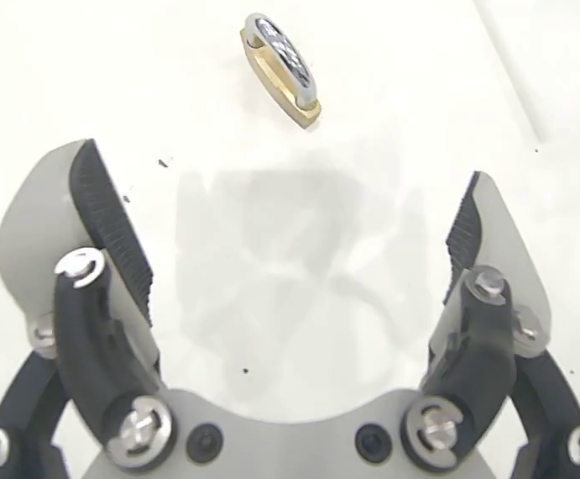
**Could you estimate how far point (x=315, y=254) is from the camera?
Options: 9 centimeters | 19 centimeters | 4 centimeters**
19 centimeters

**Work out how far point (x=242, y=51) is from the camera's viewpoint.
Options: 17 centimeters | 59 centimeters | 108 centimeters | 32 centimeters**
17 centimeters

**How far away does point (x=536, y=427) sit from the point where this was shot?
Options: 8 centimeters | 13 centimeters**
8 centimeters

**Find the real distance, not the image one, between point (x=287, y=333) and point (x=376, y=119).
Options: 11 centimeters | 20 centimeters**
11 centimeters

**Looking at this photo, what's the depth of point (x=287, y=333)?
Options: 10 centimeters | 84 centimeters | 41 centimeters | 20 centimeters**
20 centimeters

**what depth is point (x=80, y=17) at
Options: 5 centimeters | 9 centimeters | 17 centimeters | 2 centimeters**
17 centimeters

